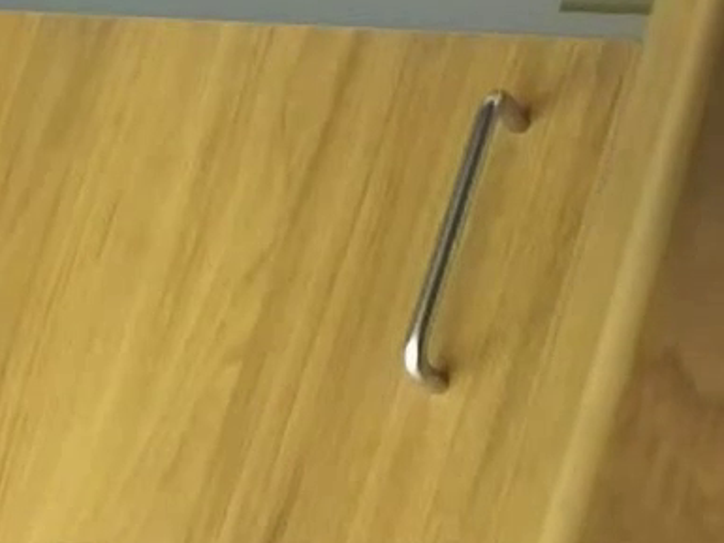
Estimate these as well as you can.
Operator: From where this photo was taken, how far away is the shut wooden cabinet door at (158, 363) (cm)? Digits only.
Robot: 55.7
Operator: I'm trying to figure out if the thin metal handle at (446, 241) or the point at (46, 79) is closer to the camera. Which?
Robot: thin metal handle at (446, 241)
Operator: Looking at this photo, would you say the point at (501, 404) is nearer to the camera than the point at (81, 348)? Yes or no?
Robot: Yes
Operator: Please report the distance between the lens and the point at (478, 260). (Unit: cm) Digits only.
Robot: 51.6
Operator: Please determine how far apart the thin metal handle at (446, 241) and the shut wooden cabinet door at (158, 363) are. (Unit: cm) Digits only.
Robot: 13.5
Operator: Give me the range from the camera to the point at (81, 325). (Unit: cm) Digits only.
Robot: 58.0
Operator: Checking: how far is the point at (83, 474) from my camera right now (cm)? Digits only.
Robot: 55.2
